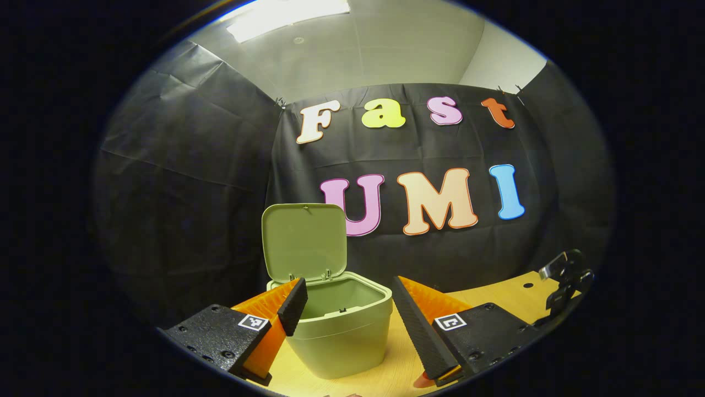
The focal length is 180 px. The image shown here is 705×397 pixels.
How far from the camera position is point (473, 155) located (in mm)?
642

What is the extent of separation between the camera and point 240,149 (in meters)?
0.66

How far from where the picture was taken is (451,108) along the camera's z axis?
0.71 meters

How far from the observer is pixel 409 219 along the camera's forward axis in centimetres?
69.2

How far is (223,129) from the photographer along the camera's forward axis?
0.54 meters

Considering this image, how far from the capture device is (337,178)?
0.80m

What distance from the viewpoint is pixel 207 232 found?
46.4 cm

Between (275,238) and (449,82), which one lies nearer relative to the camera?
(275,238)

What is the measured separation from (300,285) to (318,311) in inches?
13.20

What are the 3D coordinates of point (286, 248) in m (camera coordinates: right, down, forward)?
(-0.135, 0.113, 0.328)

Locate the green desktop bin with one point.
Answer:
(342, 330)

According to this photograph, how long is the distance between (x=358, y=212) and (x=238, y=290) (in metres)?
0.69

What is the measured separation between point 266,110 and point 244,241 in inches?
33.02

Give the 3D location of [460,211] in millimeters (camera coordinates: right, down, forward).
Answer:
(452, 53, 631)

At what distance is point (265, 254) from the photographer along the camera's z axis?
0.30 meters

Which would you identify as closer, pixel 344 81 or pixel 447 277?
pixel 447 277

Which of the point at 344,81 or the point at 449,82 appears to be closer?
the point at 449,82

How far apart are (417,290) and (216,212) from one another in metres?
0.71
